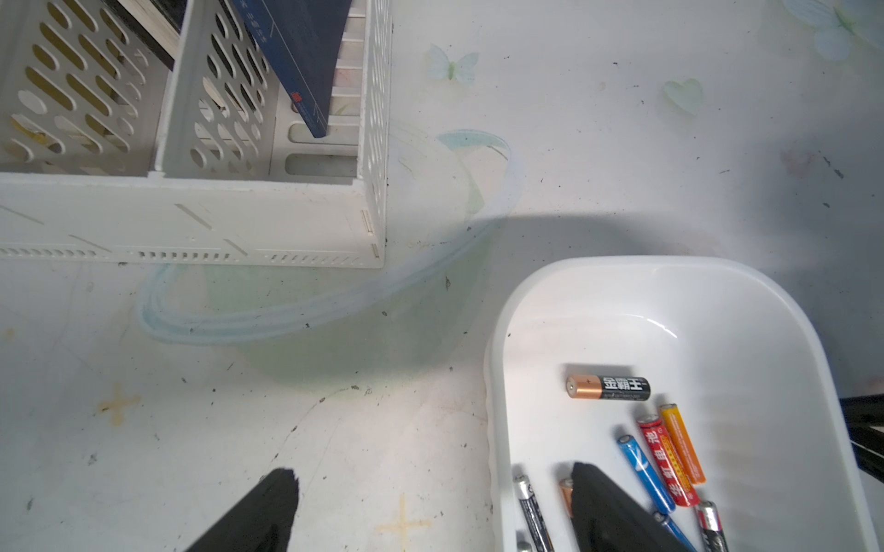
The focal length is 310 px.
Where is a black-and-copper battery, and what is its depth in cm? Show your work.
Location: (612, 388)
Edges: (565, 386), (650, 389)
Span in pixels = sqrt((650 - 565)^2 + (389 - 386)^2) = 85 px
Actual span: about 5.1 cm
Depth = focal length * actual span / span in pixels = 310 * 5.1 / 85 = 18.6 cm
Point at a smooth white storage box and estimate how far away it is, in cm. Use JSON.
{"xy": [689, 323], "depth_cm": 20.8}
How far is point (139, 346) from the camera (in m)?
0.196
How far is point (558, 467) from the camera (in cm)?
19.1
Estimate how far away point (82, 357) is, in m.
0.193
